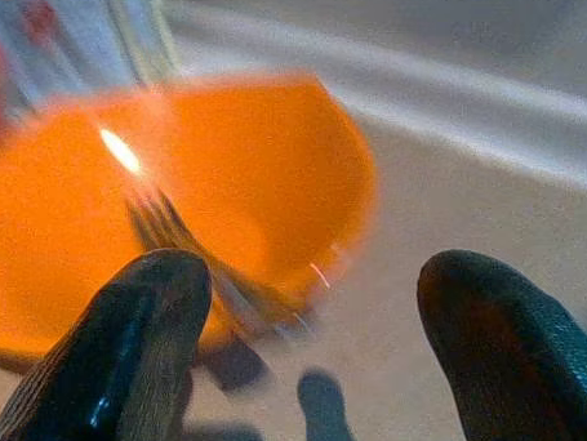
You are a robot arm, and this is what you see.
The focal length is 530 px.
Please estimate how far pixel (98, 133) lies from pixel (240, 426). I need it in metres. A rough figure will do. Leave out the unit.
0.18
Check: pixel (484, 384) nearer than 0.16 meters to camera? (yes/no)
Yes.
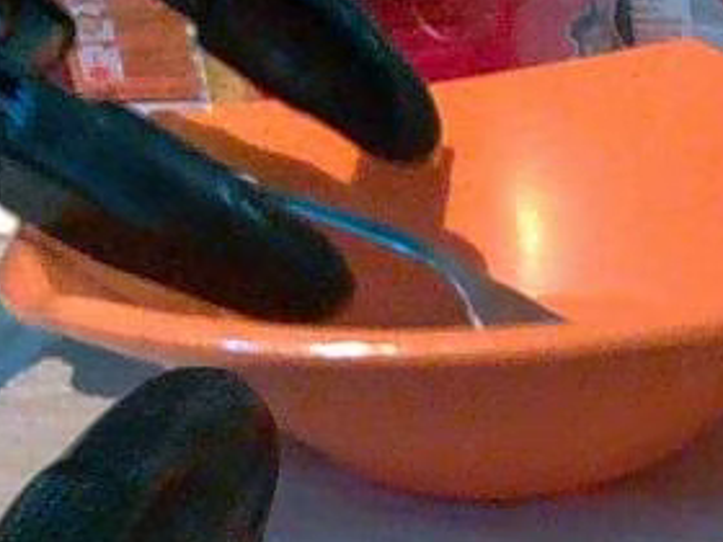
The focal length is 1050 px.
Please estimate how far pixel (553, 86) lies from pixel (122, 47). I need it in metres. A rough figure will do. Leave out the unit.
0.29
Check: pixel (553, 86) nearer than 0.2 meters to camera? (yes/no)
No.
